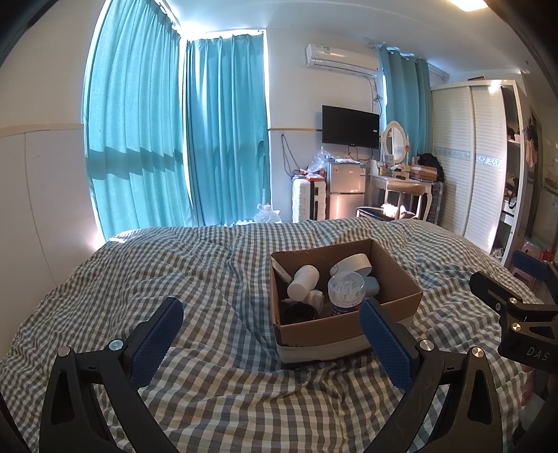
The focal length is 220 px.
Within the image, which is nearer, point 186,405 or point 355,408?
point 186,405

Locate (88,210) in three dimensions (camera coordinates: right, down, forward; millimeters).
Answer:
(-773, -121, 663)

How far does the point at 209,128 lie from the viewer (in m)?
2.11

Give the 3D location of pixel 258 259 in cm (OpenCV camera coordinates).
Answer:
(-3.2, 5.2, 57.1)

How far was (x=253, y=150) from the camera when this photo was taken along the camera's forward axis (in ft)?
7.51

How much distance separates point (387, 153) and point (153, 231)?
255.3cm

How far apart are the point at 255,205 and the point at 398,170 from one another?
1774mm

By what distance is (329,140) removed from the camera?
2126mm

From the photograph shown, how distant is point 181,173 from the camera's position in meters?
2.11

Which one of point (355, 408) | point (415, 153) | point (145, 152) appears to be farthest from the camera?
point (415, 153)

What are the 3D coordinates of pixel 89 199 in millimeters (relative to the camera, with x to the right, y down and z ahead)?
(-777, -172, 667)

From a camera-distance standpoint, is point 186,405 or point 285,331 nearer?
point 186,405

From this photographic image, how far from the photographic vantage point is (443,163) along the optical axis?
204.9 centimetres

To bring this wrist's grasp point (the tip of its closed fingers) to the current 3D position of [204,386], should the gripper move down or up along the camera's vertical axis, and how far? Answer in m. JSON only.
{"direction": "down", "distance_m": 0.137}

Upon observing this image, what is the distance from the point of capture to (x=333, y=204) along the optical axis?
2094mm

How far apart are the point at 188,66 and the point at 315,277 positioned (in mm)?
2617

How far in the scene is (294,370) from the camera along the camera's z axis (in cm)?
28.0

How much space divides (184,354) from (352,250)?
1.179 feet

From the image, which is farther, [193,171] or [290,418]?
[193,171]

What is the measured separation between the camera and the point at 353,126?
2064 millimetres

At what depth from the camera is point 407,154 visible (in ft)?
7.17

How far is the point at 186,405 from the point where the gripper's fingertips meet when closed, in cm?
16.7

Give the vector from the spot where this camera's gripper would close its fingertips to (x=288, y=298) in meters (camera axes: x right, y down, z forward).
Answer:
(0.034, 0.076, 0.258)

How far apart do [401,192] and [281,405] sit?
1.63 m

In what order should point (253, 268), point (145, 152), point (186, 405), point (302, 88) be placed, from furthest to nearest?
point (302, 88)
point (145, 152)
point (253, 268)
point (186, 405)

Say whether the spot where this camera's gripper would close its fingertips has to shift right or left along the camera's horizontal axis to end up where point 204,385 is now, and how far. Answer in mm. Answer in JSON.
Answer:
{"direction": "left", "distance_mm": 77}

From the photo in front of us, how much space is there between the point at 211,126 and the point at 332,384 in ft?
8.14
